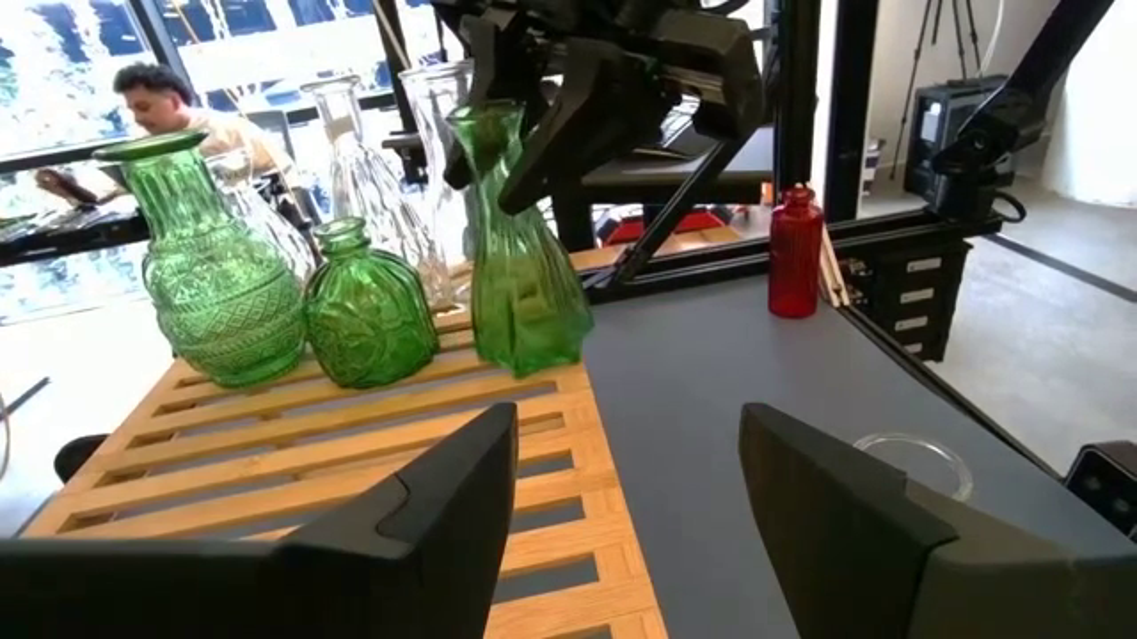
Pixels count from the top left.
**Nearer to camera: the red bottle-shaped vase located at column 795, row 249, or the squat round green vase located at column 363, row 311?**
That would be the squat round green vase.

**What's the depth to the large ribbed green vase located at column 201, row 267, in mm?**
The large ribbed green vase located at column 201, row 267 sits about 289 mm away.

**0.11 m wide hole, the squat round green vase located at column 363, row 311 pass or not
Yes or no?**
Yes

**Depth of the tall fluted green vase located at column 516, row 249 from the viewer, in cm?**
Looks like 27 cm.

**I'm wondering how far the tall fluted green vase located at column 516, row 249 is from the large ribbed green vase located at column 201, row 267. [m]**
Around 0.16 m, point to point.

